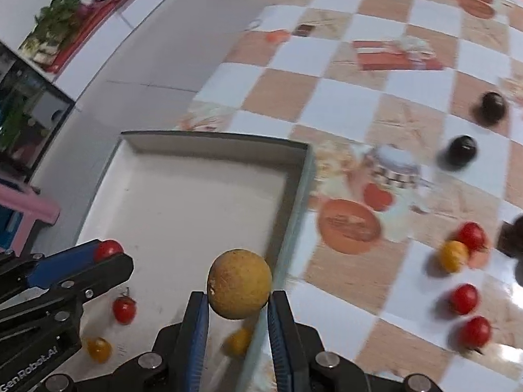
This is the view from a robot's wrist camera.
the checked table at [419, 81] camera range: 9 inches.
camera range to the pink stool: 45 inches.
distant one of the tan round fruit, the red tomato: The red tomato.
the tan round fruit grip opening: 1 inch.
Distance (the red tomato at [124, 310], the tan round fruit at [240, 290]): 7 inches.
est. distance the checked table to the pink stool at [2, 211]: 62 inches.
